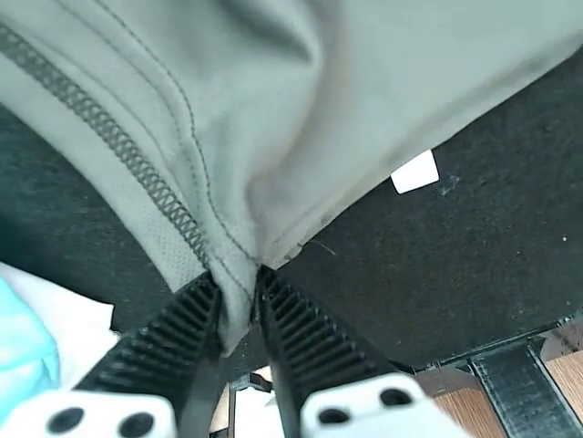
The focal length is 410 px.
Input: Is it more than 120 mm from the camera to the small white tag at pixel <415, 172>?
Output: yes
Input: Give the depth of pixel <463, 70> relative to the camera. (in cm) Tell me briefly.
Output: Measured from the camera, pixel <463, 70> is 13.7 cm away.
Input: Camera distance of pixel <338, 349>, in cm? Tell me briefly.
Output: The depth of pixel <338, 349> is 10.4 cm.
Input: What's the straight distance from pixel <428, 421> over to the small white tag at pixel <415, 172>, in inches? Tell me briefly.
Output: The straight-line distance between pixel <428, 421> and the small white tag at pixel <415, 172> is 3.6 in.
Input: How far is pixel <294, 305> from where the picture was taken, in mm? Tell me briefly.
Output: The range from the camera to pixel <294, 305> is 125 mm.
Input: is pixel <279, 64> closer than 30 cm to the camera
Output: yes
